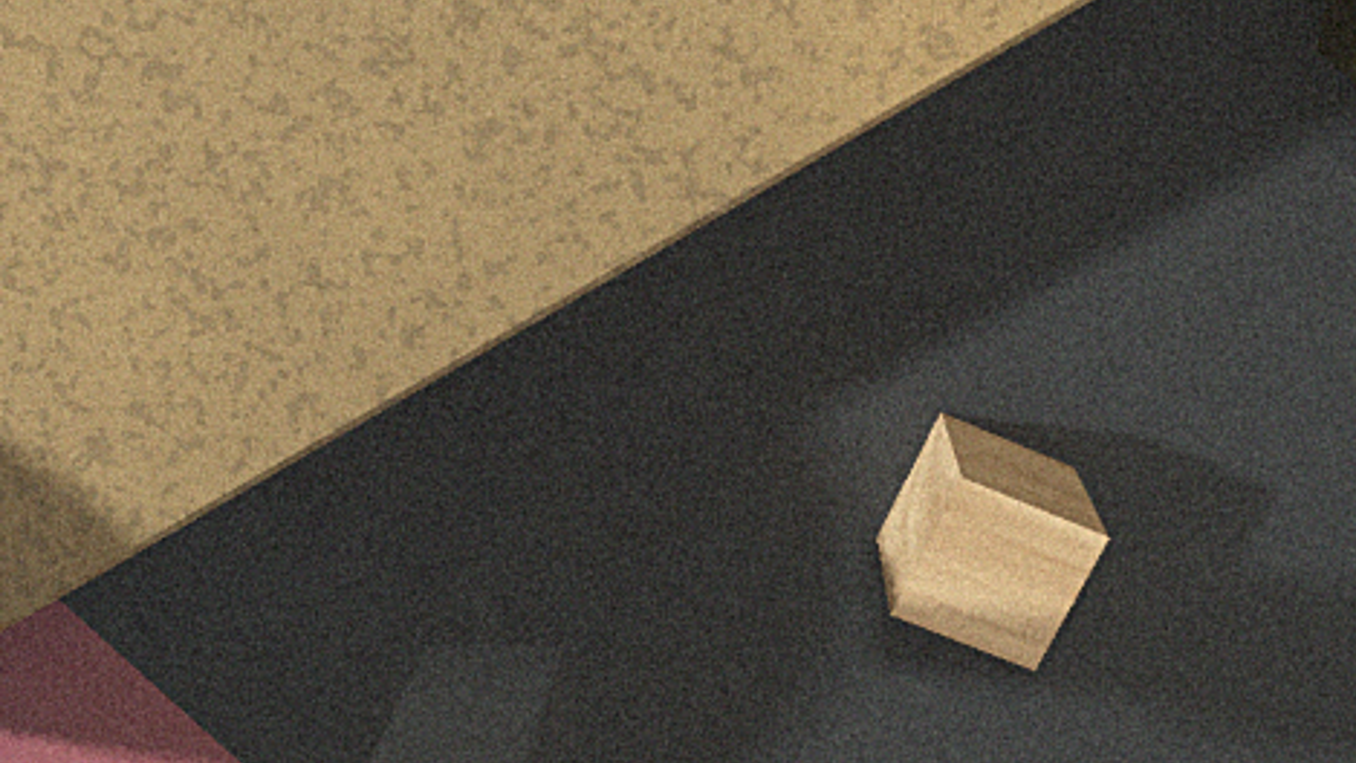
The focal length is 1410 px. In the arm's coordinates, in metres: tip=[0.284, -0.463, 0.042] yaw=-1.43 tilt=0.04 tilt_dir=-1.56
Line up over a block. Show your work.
Block: at (990, 541)
Spot straight below the gripper: (989, 623)
Error right in the picture ≈ -0.001 m
Error up in the picture ≈ 0.010 m
Picture right, in the arm's axes = (cos(yaw), sin(yaw)) = (cos(-1.43), sin(-1.43)) = (0.140, -0.990)
Picture up, in the arm's axes = (-sin(yaw), cos(yaw)) = (0.990, 0.140)
Move = error right × picture right + error up × picture up = -0.001 × (0.140, -0.990) + 0.010 × (0.990, 0.140) = (0.010, 0.002) m
Goal = tip + move = (0.284, -0.463) + (0.010, 0.002) = (0.294, -0.461) m
Length of the move = √(0.010² + 0.002²) = 0.010 m
Already lined up (within 0.02 m)? 0.010 < 0.02, so yes
